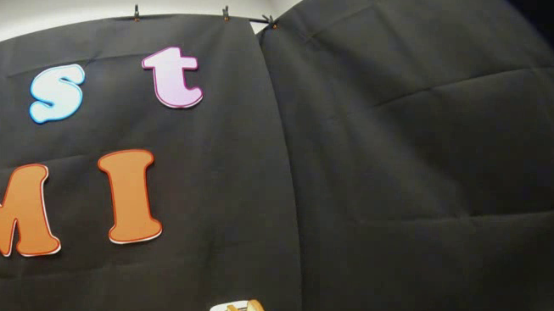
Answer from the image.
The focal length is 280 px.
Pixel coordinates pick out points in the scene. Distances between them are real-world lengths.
spatial distance pixel <53, 180> to pixel <121, 302>: 49.9 cm
depth order pixel <321, 113> vs pixel <121, 302> - farther: Pixel <321, 113>
measured depth of pixel <41, 283>: 49.7 cm
pixel <21, 137> depth: 57.4 cm
estimated depth of pixel <290, 52>: 105.4 cm
